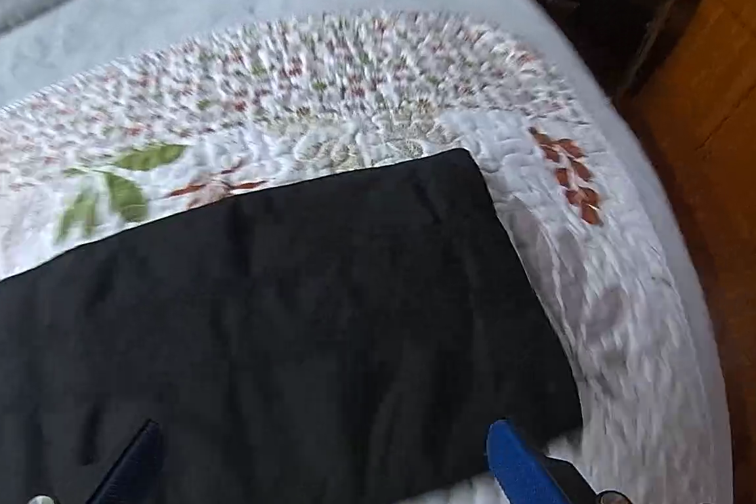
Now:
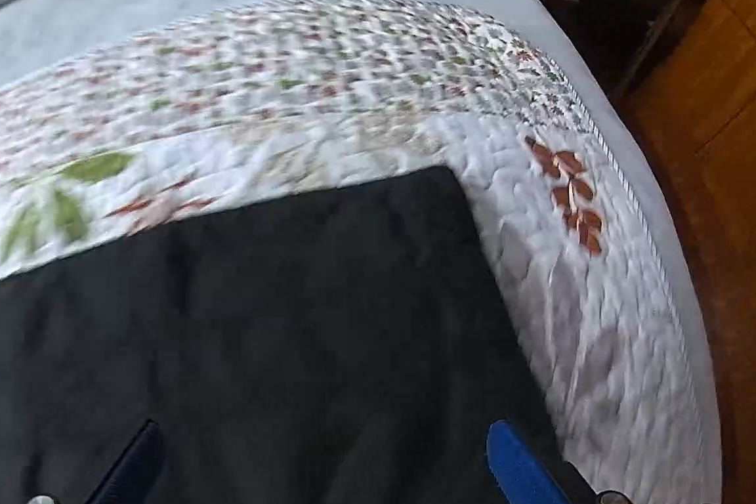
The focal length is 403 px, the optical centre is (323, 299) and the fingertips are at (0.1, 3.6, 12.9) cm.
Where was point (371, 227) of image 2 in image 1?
[403, 198]
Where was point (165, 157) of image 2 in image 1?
[214, 148]
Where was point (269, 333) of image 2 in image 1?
[320, 285]
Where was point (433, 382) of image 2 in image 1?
[462, 324]
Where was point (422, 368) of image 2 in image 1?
[453, 311]
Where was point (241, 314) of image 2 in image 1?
[295, 270]
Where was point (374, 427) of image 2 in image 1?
[413, 362]
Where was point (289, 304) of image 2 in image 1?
[336, 260]
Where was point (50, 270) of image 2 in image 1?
[113, 241]
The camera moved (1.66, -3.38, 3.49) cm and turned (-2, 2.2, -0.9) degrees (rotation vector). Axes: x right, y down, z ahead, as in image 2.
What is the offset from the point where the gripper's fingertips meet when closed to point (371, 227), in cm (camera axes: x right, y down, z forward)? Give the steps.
Match in image 1: (403, 198)
Lens distortion: too large to triangulate
Estimated depth ~ 22.0 cm
Right of the camera = (x - centre x) * depth / focal length = (371 - 323) * 22.0 / 403 = 2.6 cm
Down from the camera = (y - centre y) * depth / focal length = (227 - 299) * 22.0 / 403 = -3.9 cm
Offset = (right, down, depth) - fingertips = (2.6, -3.9, 22.0) - (0.1, 3.6, 12.9) = (2.5, -7.5, 9.1) cm
If I closed now, would that point be between the fingertips? no
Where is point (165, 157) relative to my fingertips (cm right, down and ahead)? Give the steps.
Match in image 1: (214, 148)
Lens distortion: too large to triangulate
Estimated depth ~ 25.8 cm
Right of the camera ~ -11.3 cm
Down from the camera ~ -10.2 cm
Offset = (right, down, depth) - fingertips = (-11.3, -10.2, 25.8) - (0.1, 3.6, 12.9) = (-11.4, -13.8, 12.9) cm
If I closed now, would that point be between the fingertips? no
